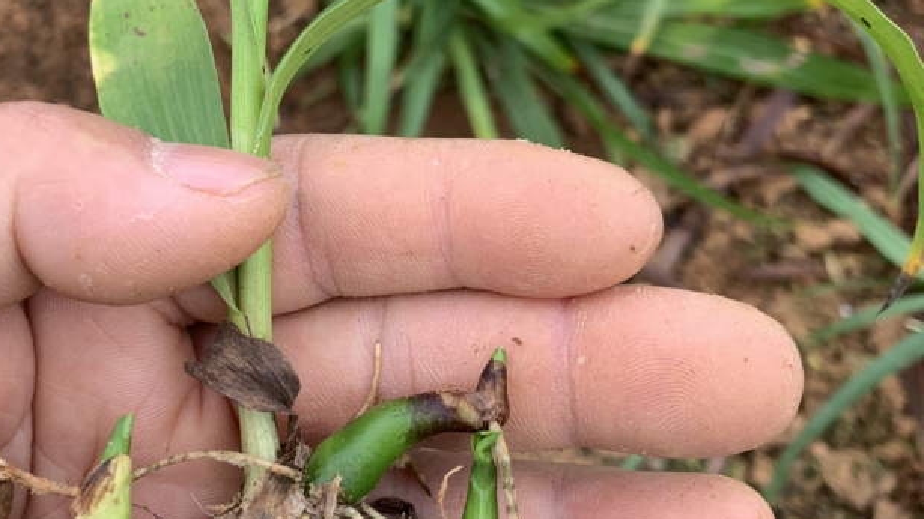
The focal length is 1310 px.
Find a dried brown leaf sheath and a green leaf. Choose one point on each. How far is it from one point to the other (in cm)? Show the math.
Dried brown leaf sheath: pixel (249, 372), depth ≈ 18.4 cm
Green leaf: pixel (151, 42), depth ≈ 18.6 cm
Offset in the image plane ≈ 4.9 cm
Depth offset = 18.6 − 18.4 = 0.2 cm
Total distance = √(offset in the image plane² + depth offset²) = √(4.9² + 0.2²) = 4.9 cm
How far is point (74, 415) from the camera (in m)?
0.20
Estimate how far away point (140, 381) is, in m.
0.20
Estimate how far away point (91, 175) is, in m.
0.17
